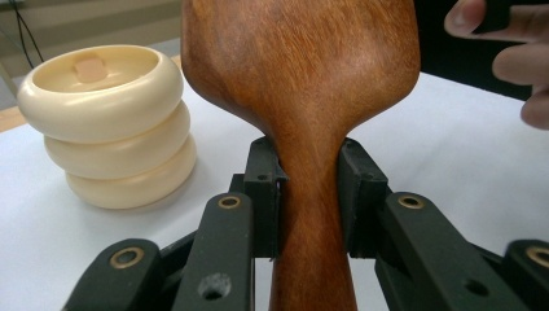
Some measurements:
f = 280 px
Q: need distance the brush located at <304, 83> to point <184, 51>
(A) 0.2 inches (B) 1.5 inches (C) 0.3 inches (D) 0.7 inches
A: (B)
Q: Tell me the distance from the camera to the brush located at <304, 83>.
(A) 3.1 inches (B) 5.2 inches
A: (A)
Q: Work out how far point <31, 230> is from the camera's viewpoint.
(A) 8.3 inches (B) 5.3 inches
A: (A)
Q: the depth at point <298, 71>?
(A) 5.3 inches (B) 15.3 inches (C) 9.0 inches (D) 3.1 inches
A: (D)
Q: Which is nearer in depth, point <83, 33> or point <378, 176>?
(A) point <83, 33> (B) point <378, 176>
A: (B)
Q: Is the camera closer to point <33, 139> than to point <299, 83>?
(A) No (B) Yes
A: (A)
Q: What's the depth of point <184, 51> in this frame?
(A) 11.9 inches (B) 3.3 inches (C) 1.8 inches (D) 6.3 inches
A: (B)
